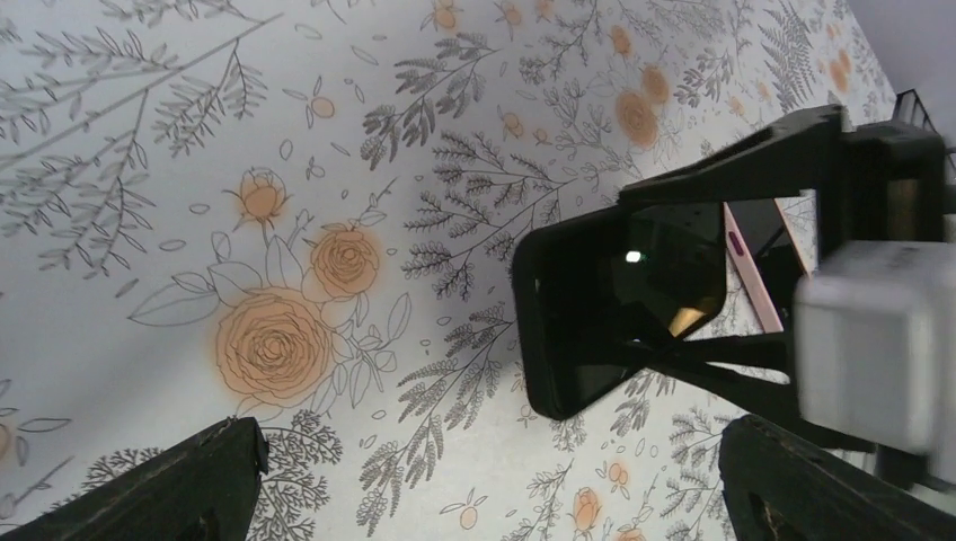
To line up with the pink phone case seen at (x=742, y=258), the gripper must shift right.
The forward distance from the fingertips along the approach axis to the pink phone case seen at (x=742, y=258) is 0.239 meters.
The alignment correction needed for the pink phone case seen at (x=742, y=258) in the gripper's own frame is 0.177 meters to the right and 0.064 meters down.
